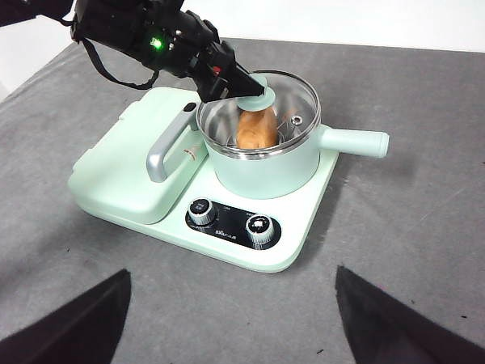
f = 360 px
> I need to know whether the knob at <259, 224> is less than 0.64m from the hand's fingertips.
yes
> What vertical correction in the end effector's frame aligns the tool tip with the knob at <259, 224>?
0.126m down
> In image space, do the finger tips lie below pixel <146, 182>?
yes
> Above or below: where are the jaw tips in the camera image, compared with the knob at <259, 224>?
below
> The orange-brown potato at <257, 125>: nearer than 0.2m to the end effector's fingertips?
no
